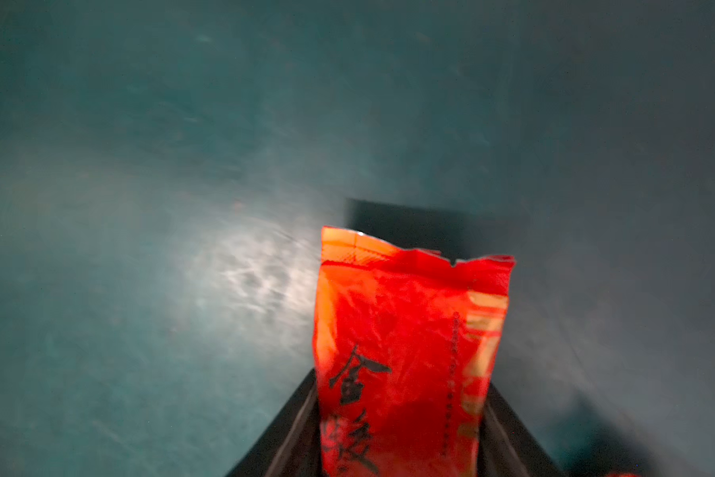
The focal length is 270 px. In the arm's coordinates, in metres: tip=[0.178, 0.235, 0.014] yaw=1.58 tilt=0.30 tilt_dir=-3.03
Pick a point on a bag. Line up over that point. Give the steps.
Bag: pixel (371, 368)
Where the gripper would land: (387, 386)
Gap right in the image ≈ -0.003 m
Gap up in the image ≈ 0.024 m
Image right, in the arm's axes = (cos(yaw), sin(yaw)) = (cos(1.58), sin(1.58)) = (-0.009, 1.000)
Image up, in the arm's axes = (-sin(yaw), cos(yaw)) = (-1.000, -0.009)
Move = gap right × image right + gap up × image up = -0.003 × (-0.009, 1.000) + 0.024 × (-1.000, -0.009) = (-0.024, -0.003) m
Goal = tip + move = (0.178, 0.235) + (-0.024, -0.003) = (0.154, 0.232) m
Length of the move = √((-0.024)² + (-0.003)²) = 0.024 m
Lined up before the move (within 0.02 m)? 0.024 ≥ 0.02, so no
